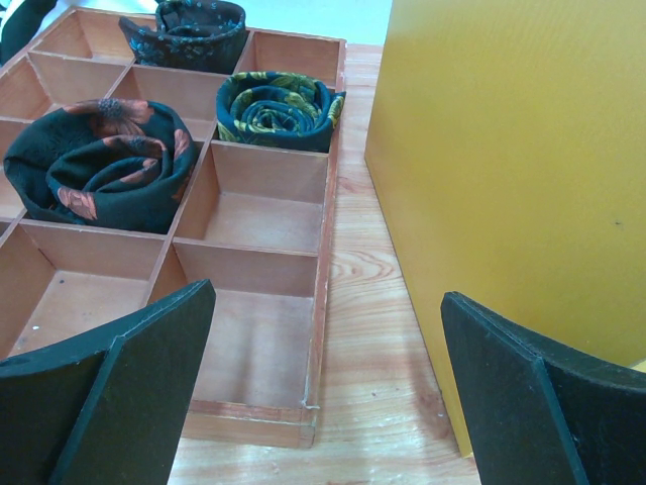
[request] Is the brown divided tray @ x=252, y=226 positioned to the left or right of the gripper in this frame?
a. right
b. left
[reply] b
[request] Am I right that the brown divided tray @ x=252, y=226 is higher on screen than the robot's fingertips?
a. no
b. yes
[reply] b
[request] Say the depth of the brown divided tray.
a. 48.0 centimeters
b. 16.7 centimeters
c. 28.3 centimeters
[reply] c
